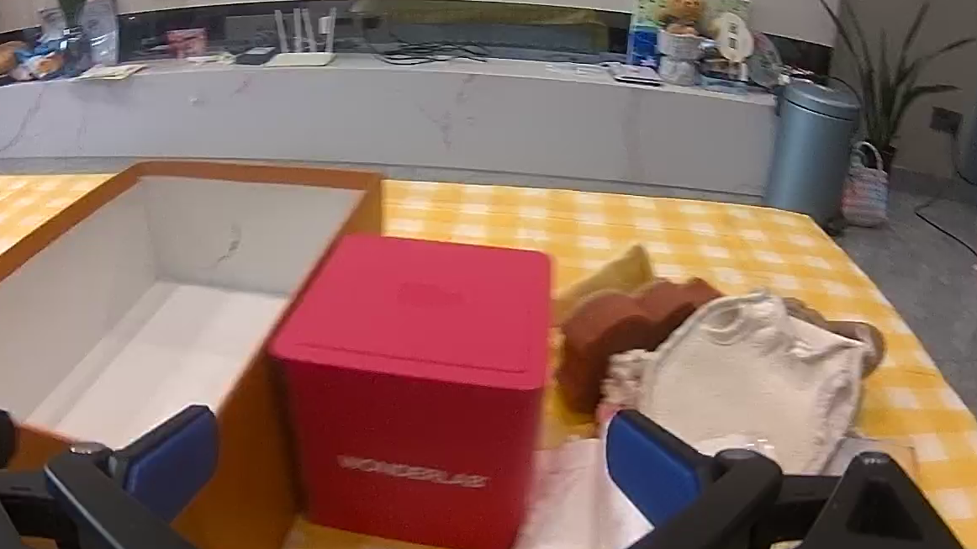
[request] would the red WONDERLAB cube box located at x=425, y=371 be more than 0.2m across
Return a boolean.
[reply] False
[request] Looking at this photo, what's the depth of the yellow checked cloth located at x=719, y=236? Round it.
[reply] About 57cm.
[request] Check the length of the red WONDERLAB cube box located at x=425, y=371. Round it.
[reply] About 15cm.
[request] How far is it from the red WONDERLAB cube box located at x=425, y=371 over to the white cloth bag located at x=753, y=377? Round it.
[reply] About 21cm.
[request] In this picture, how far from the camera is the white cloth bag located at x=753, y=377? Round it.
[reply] About 32cm.
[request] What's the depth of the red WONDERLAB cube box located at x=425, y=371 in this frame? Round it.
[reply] About 24cm.
